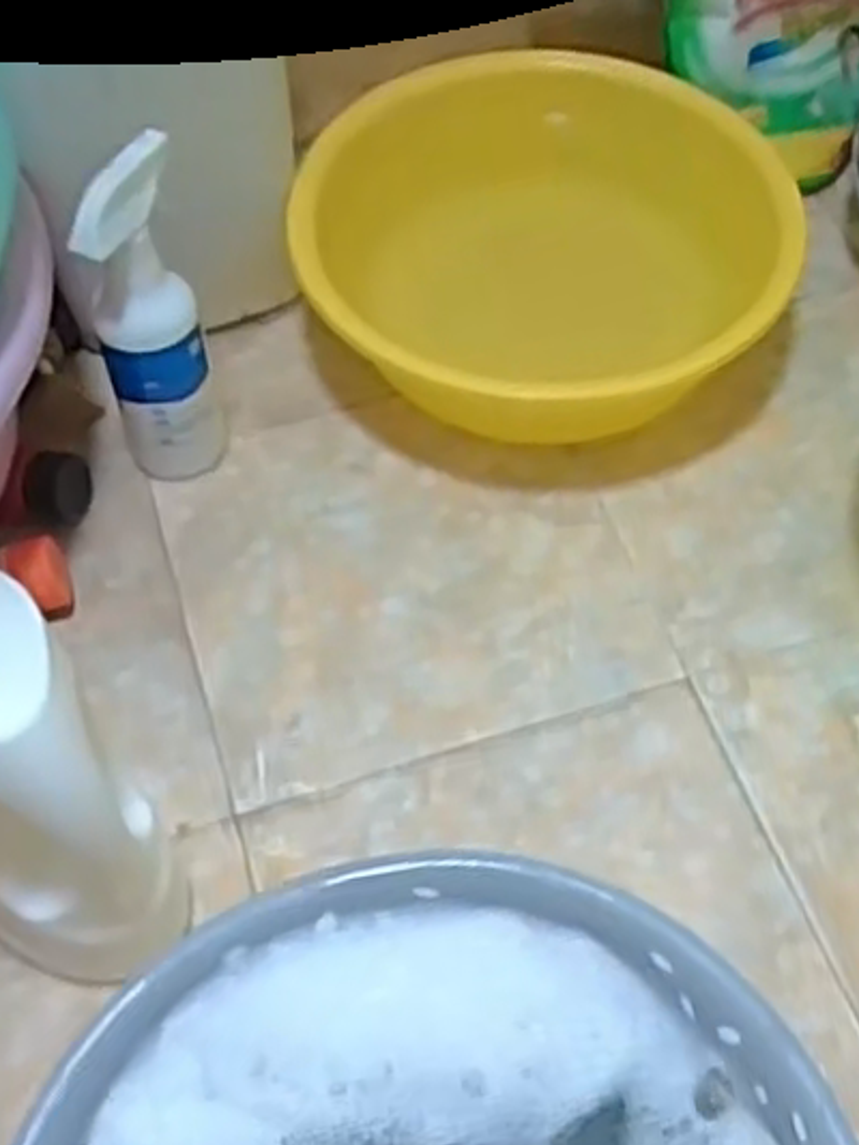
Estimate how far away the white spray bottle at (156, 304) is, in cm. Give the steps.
Edges: (121, 149), (187, 479)
True span ≈ 19.4 cm
Apparent span = √((187 − 121)² + (479 − 149)²) = 337 px
Focal length ≈ 1380 px
Distance from the camera = focal length × true span / apparent span = 1380 × 19.4 / 337 = 79.4 cm
